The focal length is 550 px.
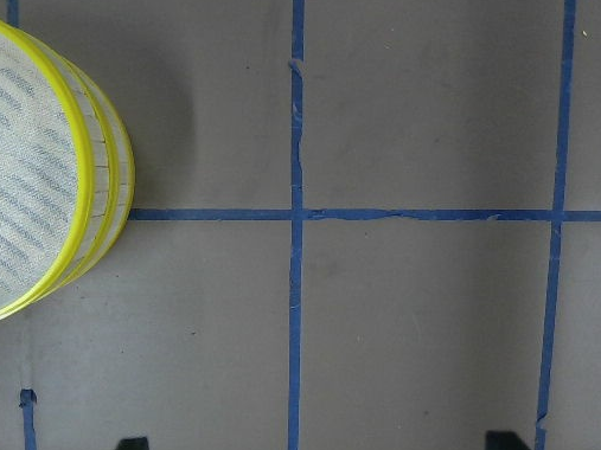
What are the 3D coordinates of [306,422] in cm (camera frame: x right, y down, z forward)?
(0.6, 18.4, 50.9)

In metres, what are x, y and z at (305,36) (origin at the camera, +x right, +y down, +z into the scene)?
(0.004, -0.161, 0.479)

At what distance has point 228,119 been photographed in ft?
1.58

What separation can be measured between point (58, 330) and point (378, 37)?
1.259ft

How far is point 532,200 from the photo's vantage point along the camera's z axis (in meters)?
0.51

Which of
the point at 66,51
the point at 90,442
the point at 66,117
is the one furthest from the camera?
the point at 90,442

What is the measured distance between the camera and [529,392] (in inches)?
20.55

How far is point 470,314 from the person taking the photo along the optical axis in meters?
0.51

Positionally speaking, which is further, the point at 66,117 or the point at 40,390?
the point at 40,390

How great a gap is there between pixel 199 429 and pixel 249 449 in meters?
0.05

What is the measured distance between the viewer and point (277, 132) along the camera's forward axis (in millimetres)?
484

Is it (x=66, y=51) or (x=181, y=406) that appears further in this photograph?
(x=181, y=406)

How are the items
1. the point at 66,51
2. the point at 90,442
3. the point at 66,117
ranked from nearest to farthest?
1. the point at 66,117
2. the point at 66,51
3. the point at 90,442

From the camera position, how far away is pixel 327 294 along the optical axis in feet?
1.64

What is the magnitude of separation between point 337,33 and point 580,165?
24.5 cm

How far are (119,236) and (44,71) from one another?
0.16m

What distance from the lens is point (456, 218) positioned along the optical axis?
1.647 ft

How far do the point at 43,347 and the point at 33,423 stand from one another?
0.07 metres

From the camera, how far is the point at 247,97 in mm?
480

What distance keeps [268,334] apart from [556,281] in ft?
0.88

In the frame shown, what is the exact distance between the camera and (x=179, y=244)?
48.7 cm

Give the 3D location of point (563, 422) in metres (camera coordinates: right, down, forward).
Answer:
(0.249, 0.187, 0.527)
